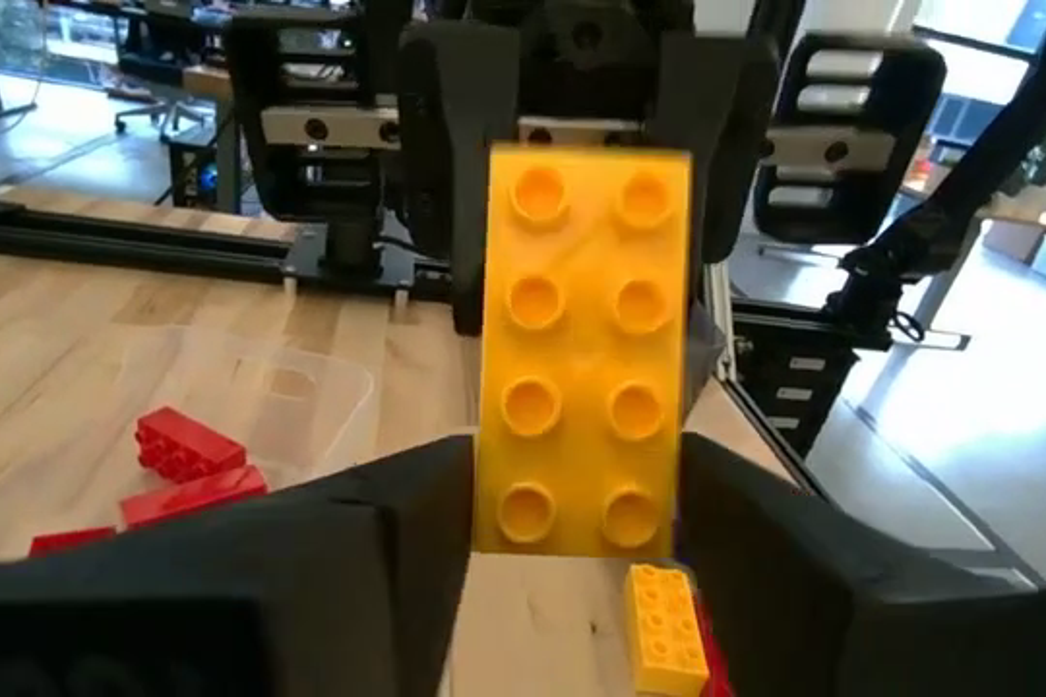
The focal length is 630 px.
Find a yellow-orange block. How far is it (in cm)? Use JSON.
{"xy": [585, 235], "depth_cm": 10.1}
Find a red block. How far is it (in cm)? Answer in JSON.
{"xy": [190, 452], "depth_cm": 34.4}
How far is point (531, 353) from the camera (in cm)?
10.1
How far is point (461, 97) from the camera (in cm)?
14.2
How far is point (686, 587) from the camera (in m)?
0.340
